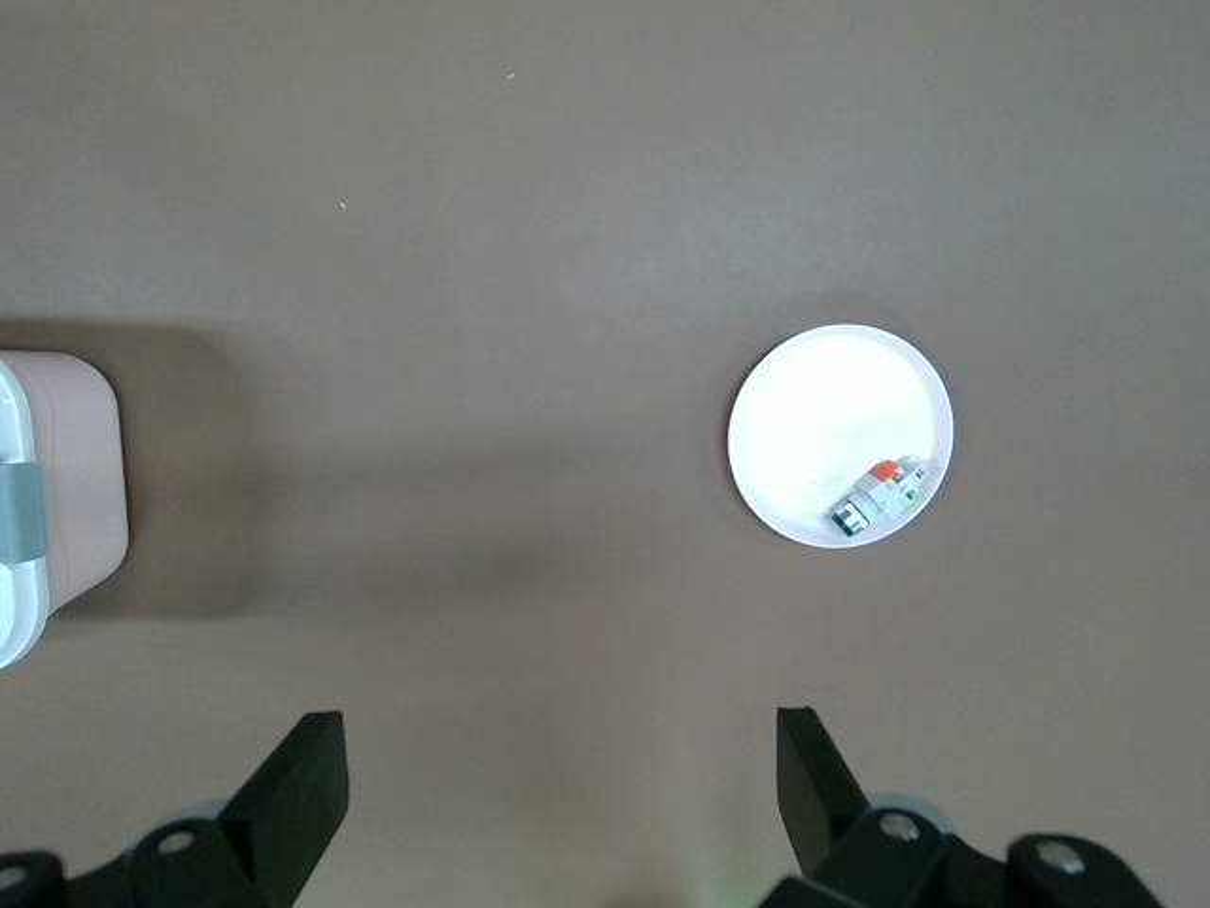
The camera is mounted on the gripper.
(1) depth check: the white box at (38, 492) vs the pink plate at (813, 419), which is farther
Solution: The pink plate.
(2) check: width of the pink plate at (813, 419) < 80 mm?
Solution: No.
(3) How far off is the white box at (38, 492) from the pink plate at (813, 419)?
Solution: 22.2 in.
